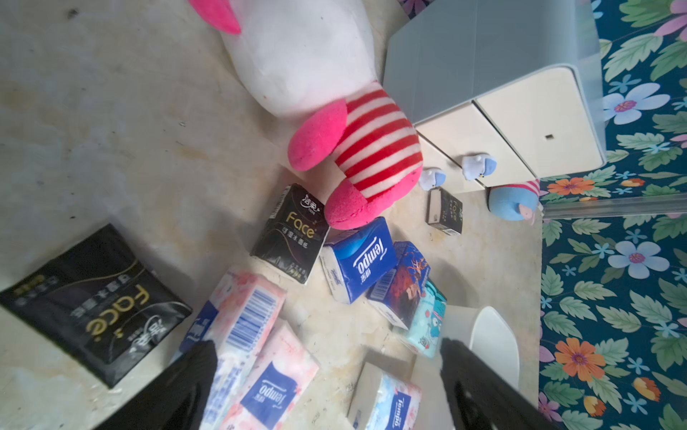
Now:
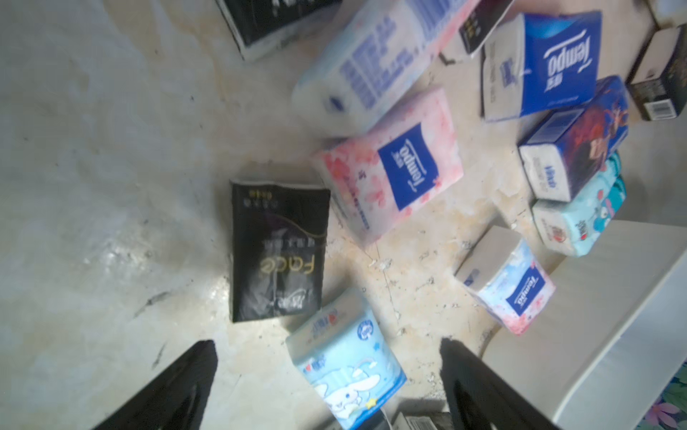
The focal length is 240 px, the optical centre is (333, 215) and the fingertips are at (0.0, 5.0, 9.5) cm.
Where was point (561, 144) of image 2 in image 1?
[388, 300]
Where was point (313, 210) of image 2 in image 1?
out of view
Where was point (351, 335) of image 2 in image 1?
out of view
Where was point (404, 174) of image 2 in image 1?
[267, 404]
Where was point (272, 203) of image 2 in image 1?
out of view
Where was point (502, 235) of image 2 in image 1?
[371, 373]
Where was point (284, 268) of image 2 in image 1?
out of view
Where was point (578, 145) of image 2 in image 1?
[398, 297]
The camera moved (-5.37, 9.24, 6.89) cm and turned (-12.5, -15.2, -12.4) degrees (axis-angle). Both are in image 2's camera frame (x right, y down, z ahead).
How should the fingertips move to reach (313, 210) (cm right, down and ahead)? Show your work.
In image 1: out of view, so can't triangulate
Depth by eye ≈ 11.8 cm
Right of the camera = (x - centre x) × depth / focal length = (313 - 333) × 11.8 / 240 = -1.0 cm
Down from the camera = (y - centre y) × depth / focal length = (210 - 215) × 11.8 / 240 = -0.2 cm
From the fingertips = (right, down, depth) - fingertips = (-1.0, -0.2, 11.8) - (0.0, 5.0, 9.5) = (-1.0, -5.2, 2.3) cm
Between the fingers? no
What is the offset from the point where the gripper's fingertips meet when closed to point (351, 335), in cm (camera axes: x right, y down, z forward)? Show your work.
In image 1: out of view, so can't triangulate
Depth by eye ≈ 13.3 cm
Right of the camera ≈ 1.0 cm
Down from the camera ≈ 6.2 cm
From the fingertips = (right, down, depth) - fingertips = (1.0, 6.2, 13.3) - (0.0, 5.0, 9.5) = (1.0, 1.2, 3.8) cm
Between the fingers? no
